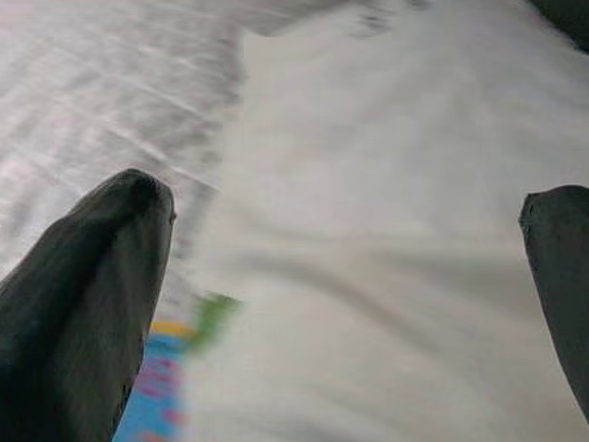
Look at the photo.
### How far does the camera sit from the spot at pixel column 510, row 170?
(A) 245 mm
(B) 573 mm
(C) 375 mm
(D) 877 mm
A

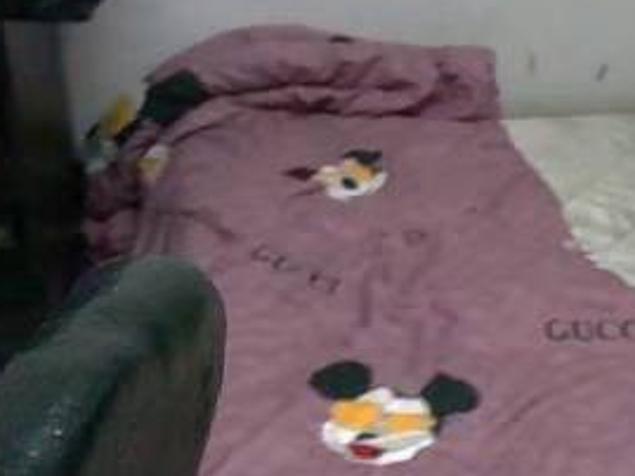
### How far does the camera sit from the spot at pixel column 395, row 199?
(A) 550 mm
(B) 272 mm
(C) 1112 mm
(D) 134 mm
C

